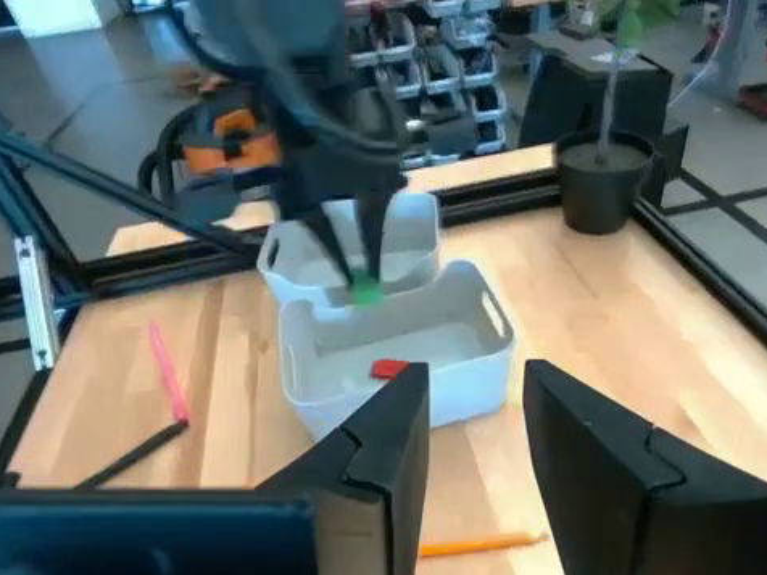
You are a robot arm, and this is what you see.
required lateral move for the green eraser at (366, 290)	left
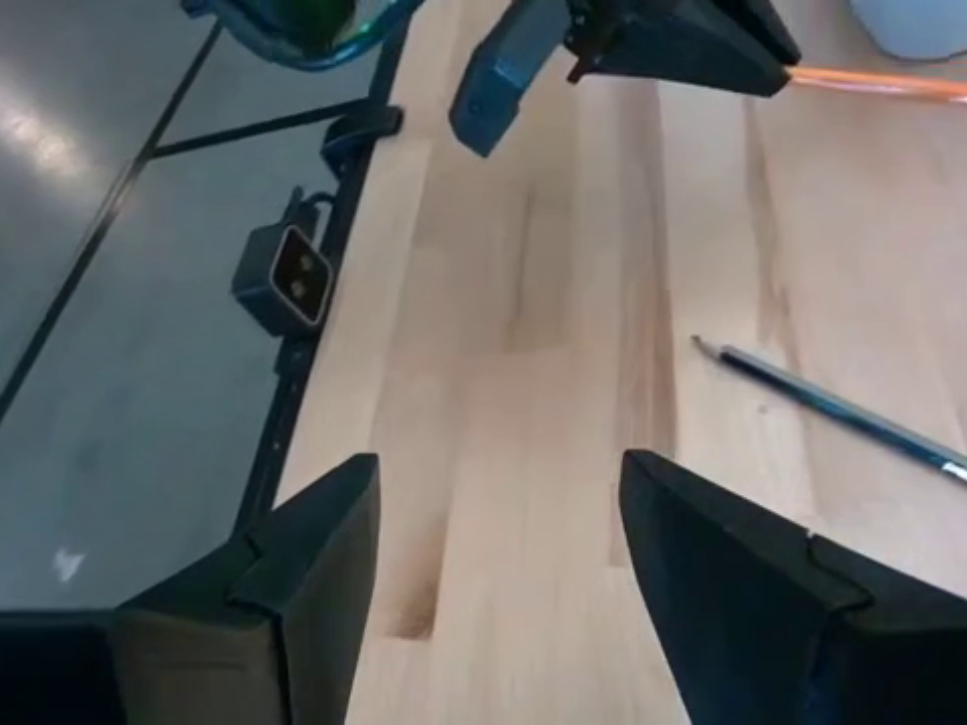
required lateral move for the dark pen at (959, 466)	right
